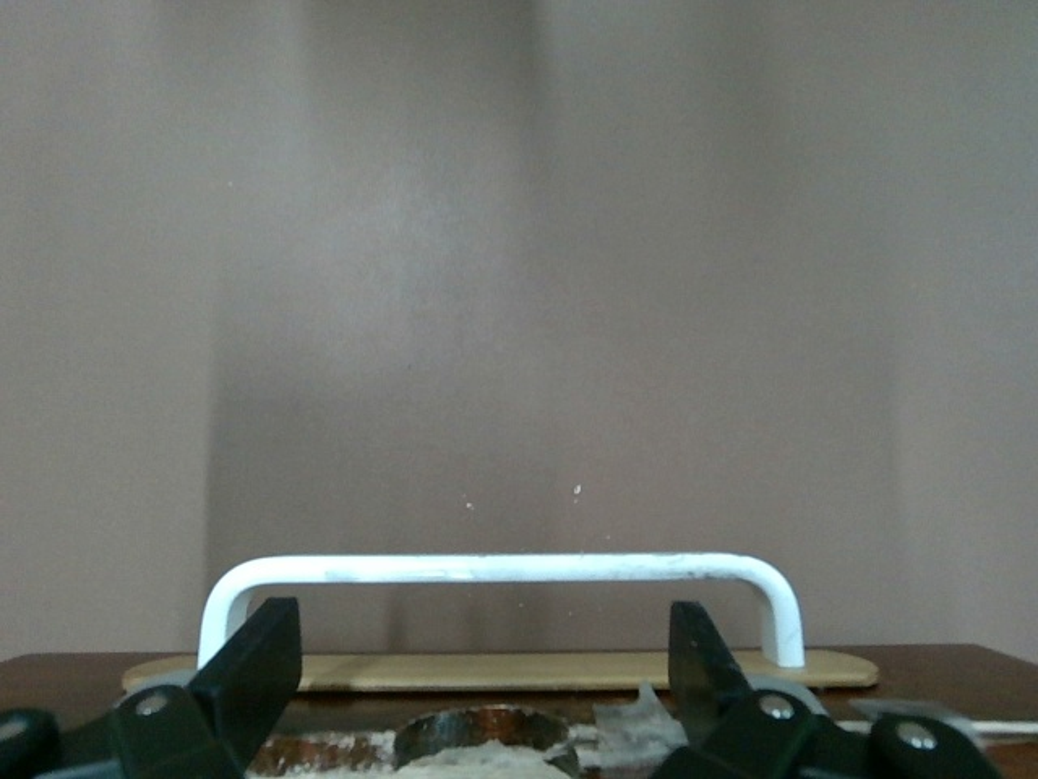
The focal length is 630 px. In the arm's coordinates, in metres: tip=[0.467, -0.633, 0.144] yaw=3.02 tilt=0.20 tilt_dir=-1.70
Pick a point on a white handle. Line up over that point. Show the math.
White handle: at (224, 612)
Where the gripper would land: (504, 553)
Gap right in the image ≈ -0.077 m
Gap up in the image ≈ 0.003 m
Image right, in the arm's axes = (cos(yaw), sin(yaw)) = (cos(3.02), sin(3.02)) = (-0.993, 0.121)
Image up, in the arm's axes = (-sin(yaw), cos(yaw)) = (-0.121, -0.993)
Move = gap right × image right + gap up × image up = -0.077 × (-0.993, 0.121) + 0.003 × (-0.121, -0.993) = (0.076, -0.012) m
Goal = tip + move = (0.467, -0.633) + (0.076, -0.012) = (0.543, -0.645) m
Length of the move = √(0.076² + (-0.012)²) = 0.077 m
Lined up to begin with (within 0.02 m)? 0.077 ≥ 0.02, so no
